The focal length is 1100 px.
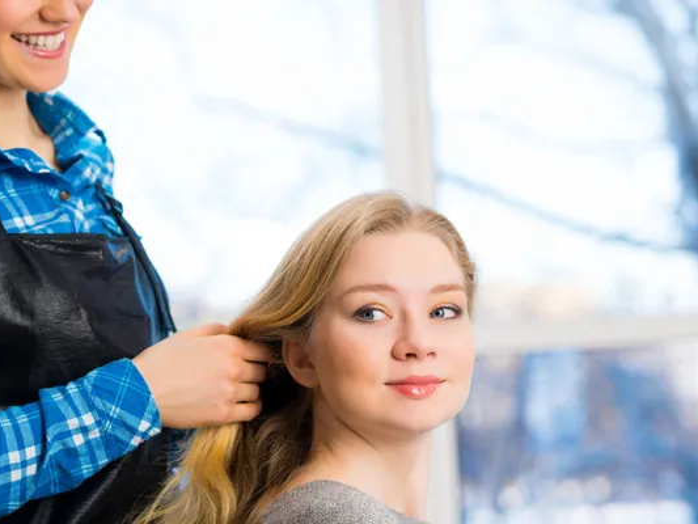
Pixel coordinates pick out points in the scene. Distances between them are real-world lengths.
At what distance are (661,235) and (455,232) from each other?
4.99ft

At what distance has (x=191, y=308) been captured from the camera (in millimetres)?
3294

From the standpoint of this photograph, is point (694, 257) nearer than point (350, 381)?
No

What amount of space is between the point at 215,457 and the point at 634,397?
1.72 meters

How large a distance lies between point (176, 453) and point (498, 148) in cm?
163

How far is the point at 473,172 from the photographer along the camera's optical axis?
10.3 feet

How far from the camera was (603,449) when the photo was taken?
3.08 meters

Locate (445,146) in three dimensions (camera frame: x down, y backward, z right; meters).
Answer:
(-0.33, -3.17, 0.28)

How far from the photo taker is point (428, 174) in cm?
314

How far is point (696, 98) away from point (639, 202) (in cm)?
33

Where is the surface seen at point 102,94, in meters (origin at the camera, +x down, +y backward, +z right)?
(-0.51, -3.34, -0.75)

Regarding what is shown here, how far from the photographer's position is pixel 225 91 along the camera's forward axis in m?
3.30

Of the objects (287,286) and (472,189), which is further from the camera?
(472,189)

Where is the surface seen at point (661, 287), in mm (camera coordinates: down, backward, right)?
(70, -3036, 858)

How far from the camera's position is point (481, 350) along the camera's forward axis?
3088 mm

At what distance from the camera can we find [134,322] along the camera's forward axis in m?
1.72

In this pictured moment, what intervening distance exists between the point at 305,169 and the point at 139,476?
1.69 metres

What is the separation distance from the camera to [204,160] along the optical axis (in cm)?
329

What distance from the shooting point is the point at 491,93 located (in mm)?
3159

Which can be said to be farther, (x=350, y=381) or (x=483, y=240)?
(x=483, y=240)

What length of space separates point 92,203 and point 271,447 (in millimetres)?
498
